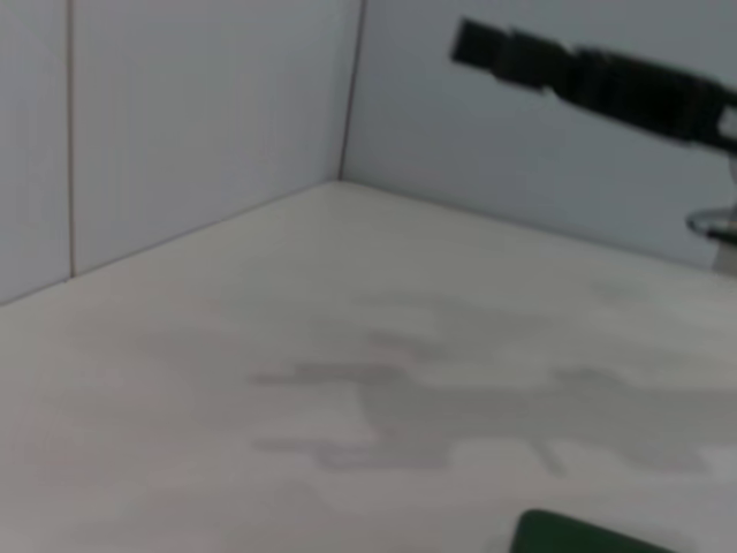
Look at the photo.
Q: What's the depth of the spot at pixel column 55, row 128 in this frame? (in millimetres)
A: roughly 420 mm
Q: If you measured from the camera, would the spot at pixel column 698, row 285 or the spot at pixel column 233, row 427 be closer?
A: the spot at pixel column 233, row 427
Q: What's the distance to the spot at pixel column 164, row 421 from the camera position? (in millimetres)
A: roughly 365 mm
